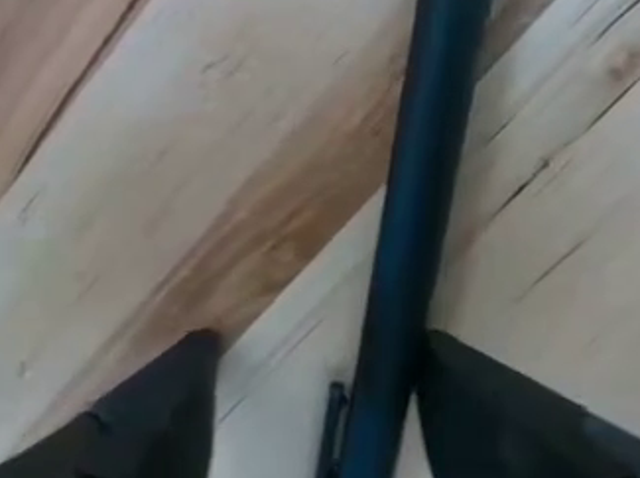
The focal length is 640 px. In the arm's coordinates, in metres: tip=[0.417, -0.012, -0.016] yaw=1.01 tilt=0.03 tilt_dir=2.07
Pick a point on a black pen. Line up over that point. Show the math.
Black pen: at (410, 229)
Spot straight below the gripper: (327, 362)
Offset right in the picture ≈ 0.010 m
Offset up in the picture ≈ 0.027 m
Picture right, in the arm's axes = (cos(yaw), sin(yaw)) = (cos(1.01), sin(1.01)) = (0.532, 0.847)
Picture up, in the arm's axes = (-sin(yaw), cos(yaw)) = (-0.847, 0.532)
Move = offset right * picture right + offset up * picture up = 0.010 * (0.532, 0.847) + 0.027 * (-0.847, 0.532) = (-0.018, 0.023) m
Target = tip + move = (0.417, -0.012) + (-0.018, 0.023) = (0.399, 0.011) m
Length of the move = sqrt((-0.018)^2 + 0.023^2) = 0.029 m
Lined up already (within 0.02 m)? 0.029 >= 0.02, so no
